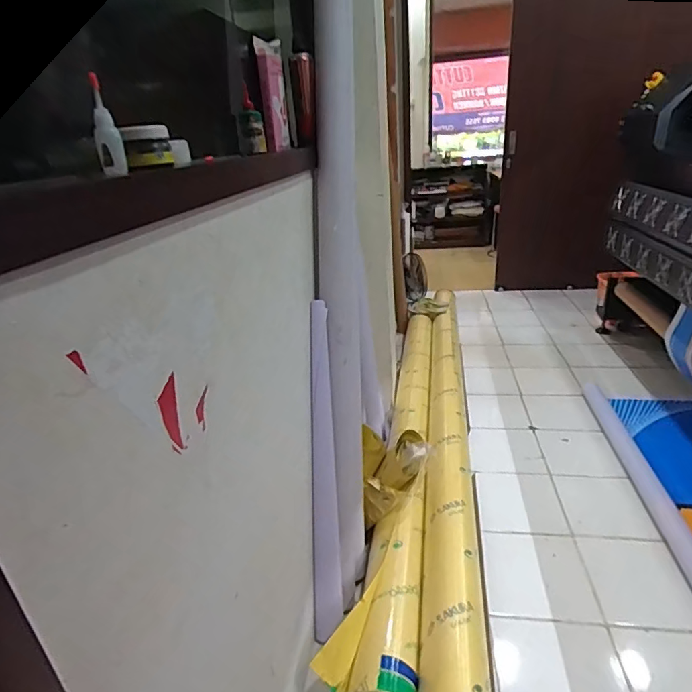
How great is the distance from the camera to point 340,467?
1.251m

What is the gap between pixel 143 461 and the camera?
1.725 ft

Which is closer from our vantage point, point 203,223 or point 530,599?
point 203,223

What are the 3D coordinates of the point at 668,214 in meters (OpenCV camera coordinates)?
(1.326, -0.541, 1.927)

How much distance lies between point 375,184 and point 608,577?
1428mm

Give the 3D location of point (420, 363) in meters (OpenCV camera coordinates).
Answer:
(0.367, 0.088, 2.322)

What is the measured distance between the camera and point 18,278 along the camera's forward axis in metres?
0.353

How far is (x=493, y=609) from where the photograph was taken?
1.300 meters

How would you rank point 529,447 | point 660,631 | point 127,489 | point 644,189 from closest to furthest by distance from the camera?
1. point 127,489
2. point 660,631
3. point 529,447
4. point 644,189

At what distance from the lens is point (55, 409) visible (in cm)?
39.8

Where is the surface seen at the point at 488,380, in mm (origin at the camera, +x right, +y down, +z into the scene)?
(705, 171, 2322)

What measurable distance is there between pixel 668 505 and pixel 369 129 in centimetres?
158.8

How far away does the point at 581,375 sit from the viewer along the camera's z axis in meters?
2.354

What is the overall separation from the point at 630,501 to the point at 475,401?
0.738 m

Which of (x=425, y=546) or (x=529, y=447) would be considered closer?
(x=425, y=546)

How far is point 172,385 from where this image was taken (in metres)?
0.565

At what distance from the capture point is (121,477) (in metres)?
0.497

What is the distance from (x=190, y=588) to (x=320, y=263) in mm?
867

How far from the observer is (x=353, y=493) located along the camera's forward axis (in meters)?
1.319

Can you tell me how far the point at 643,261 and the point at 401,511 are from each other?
1.581 metres

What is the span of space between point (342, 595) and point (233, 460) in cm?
74.0

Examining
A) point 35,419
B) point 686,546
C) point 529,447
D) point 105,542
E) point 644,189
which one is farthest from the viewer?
point 644,189

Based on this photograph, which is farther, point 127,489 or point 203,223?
point 203,223
